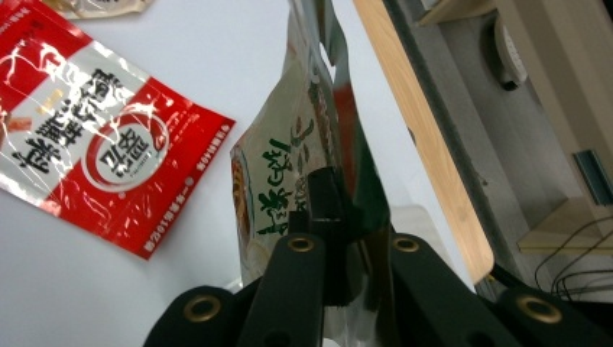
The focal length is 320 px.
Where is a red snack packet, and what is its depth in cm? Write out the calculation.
Location: (109, 138)
Endpoints: (31, 203), (120, 57)
Size in the image = √((120 − 31)² + (203 − 57)²) = 171 px
True size ≈ 15.5 cm
Distance = focal length × true size ÷ size in the image = 320 × 15.5 ÷ 171 = 29.0 cm
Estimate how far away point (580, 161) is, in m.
1.15
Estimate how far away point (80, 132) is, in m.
0.28
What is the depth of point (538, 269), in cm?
140.1
